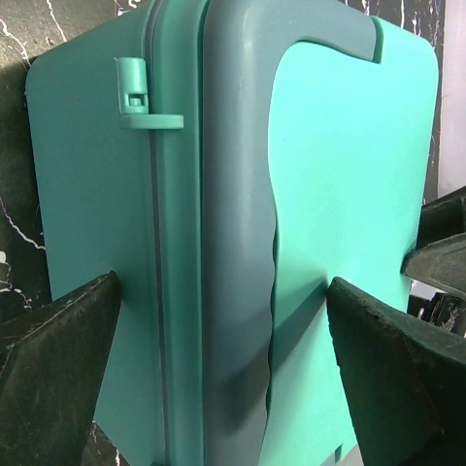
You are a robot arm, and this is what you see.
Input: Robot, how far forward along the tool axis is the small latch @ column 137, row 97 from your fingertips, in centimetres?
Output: around 1.9 centimetres
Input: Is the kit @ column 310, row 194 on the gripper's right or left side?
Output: right
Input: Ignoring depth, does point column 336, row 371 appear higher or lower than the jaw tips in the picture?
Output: lower
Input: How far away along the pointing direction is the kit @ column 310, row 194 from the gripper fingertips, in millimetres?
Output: around 9 millimetres
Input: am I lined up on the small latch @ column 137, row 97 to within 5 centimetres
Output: no
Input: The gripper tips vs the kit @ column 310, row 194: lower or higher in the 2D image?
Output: lower
